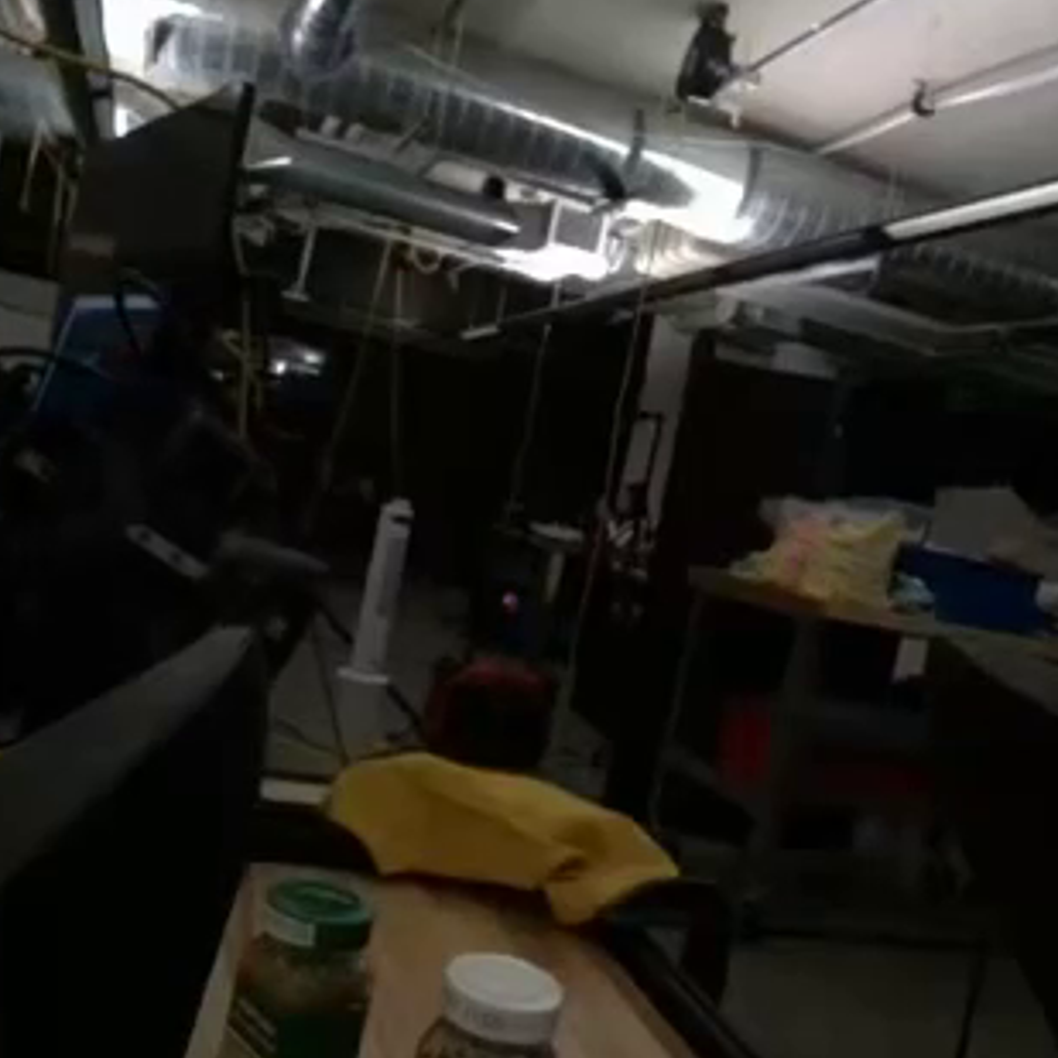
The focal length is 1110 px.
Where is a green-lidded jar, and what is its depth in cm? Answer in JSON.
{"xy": [285, 1004], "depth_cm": 42.5}
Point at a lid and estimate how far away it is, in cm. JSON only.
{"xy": [501, 991], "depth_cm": 39.9}
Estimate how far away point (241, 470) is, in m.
0.644
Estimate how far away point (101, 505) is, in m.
0.564
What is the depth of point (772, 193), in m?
4.276
